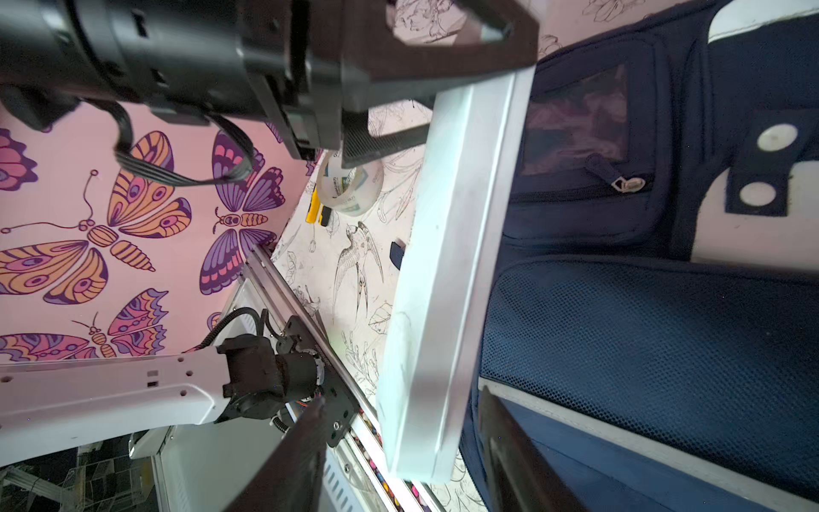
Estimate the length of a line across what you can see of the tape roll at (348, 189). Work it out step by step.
True span ≈ 10.8 cm
Opposite edges: (317, 176), (380, 192)
Apparent span = sqrt((380 - 317)^2 + (192 - 176)^2) = 65 px
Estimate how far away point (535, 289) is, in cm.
21.7
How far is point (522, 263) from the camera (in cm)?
22.8
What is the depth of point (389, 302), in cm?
40.0
